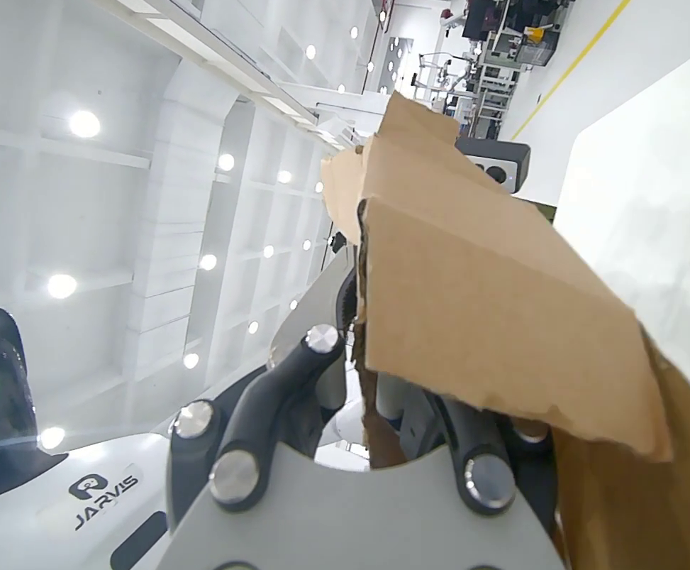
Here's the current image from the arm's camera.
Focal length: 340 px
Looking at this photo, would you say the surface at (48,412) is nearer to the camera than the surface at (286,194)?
yes
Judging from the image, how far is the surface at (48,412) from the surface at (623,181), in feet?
approximately 16.8 feet
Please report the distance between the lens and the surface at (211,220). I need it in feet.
approximately 16.3 feet
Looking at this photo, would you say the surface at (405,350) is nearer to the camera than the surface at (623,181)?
yes
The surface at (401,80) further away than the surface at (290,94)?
yes
